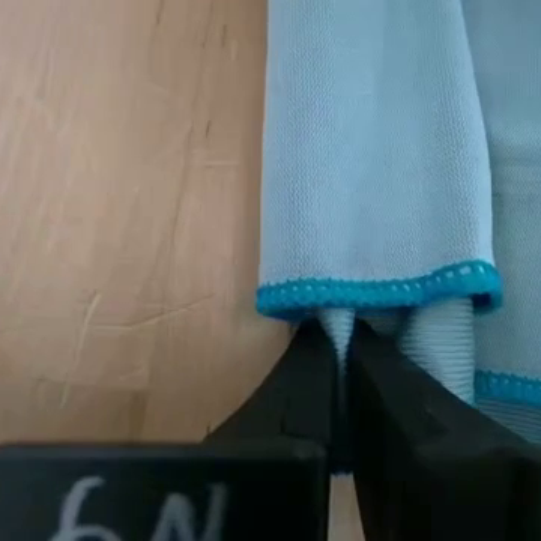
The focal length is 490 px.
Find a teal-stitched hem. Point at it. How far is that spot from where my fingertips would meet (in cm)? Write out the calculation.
Where the fingertips would meet: pixel (332, 355), depth: about 10.9 cm
Teal-stitched hem: pixel (469, 278), depth: about 9.7 cm
Forward = object depth - fingertip depth = 9.7 - 10.9 = -1.2 cm
Right of the fingertips: about 2.6 cm
Down from the fingertips: about -1.7 cm
Total distance = sqrt(forward^2 + right^2 + down^2) = sqrt((-1.2)^2 + 2.6^2 + (-1.7)^2) = 3.3 cm
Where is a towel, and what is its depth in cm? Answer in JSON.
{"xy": [516, 212], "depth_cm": 11.9}
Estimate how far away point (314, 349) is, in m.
0.089
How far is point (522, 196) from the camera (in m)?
0.119
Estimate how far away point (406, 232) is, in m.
0.103
